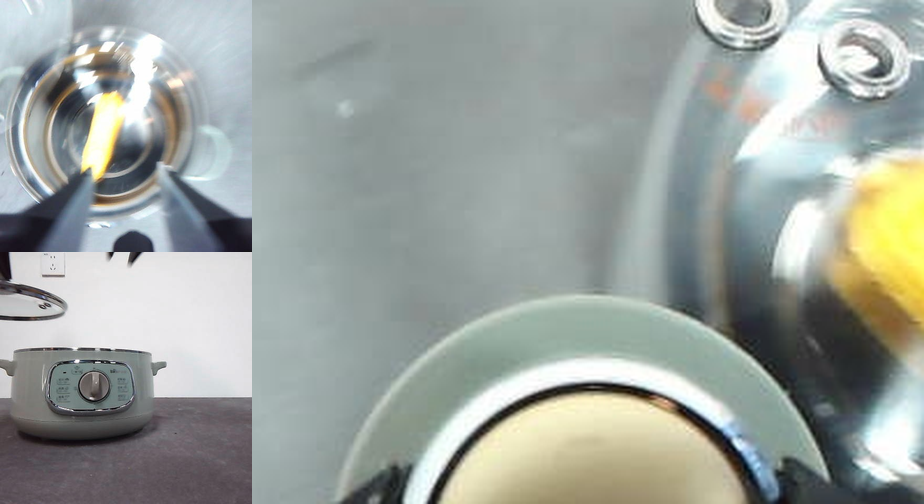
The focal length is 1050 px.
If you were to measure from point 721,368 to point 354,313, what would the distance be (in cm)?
29.8

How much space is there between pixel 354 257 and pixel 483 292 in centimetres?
5.3

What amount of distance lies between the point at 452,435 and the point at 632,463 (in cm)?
2.1

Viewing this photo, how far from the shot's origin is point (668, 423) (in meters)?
0.119

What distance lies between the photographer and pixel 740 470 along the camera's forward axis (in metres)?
0.118

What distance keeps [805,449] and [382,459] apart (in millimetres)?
54

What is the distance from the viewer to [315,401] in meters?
0.400

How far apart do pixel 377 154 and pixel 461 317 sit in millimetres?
76

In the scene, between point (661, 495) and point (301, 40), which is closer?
point (661, 495)

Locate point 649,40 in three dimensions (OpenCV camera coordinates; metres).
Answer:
(0.025, -0.086, 0.428)

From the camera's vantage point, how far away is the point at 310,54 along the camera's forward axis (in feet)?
1.420

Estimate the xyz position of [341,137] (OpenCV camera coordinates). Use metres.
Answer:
(-0.100, -0.046, 0.426)

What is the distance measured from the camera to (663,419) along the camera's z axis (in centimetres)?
11.9

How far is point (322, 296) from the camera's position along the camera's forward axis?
1.346 feet

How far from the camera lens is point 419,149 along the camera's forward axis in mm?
425

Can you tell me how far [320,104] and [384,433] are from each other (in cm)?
31.8

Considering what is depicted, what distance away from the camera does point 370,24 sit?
1.427 feet

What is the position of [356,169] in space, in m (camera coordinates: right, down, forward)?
(-0.093, -0.033, 0.423)

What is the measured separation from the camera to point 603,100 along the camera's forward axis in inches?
16.84
